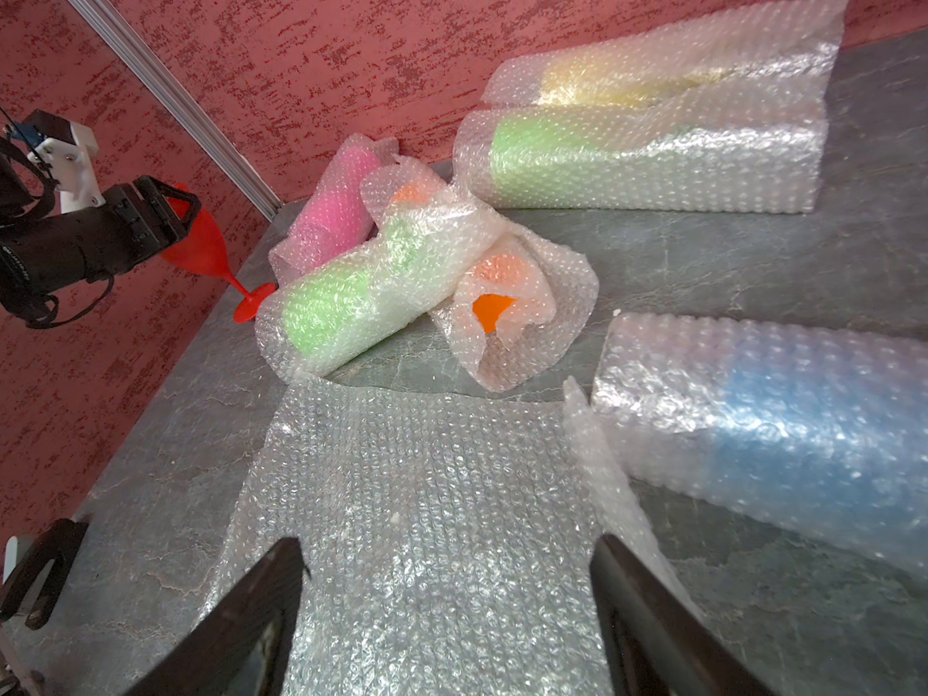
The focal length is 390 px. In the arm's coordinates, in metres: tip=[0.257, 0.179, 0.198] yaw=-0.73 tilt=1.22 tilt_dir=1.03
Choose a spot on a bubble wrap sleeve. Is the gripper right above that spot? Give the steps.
Bubble wrap sleeve: pixel (769, 42)
Going straight down, the gripper lands at: (593, 643)
Offset right in the picture ≈ 0.230 m
Offset up in the picture ≈ 0.332 m
Picture right, in the arm's axes = (cos(yaw), sin(yaw)) = (cos(-0.73), sin(-0.73)) = (0.745, -0.667)
Picture up, in the arm's axes = (-sin(yaw), cos(yaw)) = (0.667, 0.745)
Move = offset right · picture right + offset up · picture up = 0.230 · (0.745, -0.667) + 0.332 · (0.667, 0.745) = (0.393, 0.094) m
Target = tip + move = (0.257, 0.179) + (0.393, 0.094) = (0.650, 0.273) m
Length of the move = √(0.393² + 0.094²) = 0.404 m
Lined up (within 0.02 m)? 0.404 ≥ 0.02, so no
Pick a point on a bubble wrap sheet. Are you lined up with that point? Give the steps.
Bubble wrap sheet: pixel (839, 433)
Going straight down, the gripper lands at: (593, 643)
Offset right in the picture ≈ 0.125 m
Offset up in the picture ≈ 0.053 m
Picture right, in the arm's axes = (cos(yaw), sin(yaw)) = (cos(-0.73), sin(-0.73)) = (0.745, -0.667)
Picture up, in the arm's axes = (-sin(yaw), cos(yaw)) = (0.667, 0.745)
Move = offset right · picture right + offset up · picture up = 0.125 · (0.745, -0.667) + 0.053 · (0.667, 0.745) = (0.128, -0.044) m
Target = tip + move = (0.257, 0.179) + (0.128, -0.044) = (0.385, 0.135) m
Length of the move = √(0.128² + (-0.044)²) = 0.135 m
Lined up (within 0.02 m)? 0.135 ≥ 0.02, so no
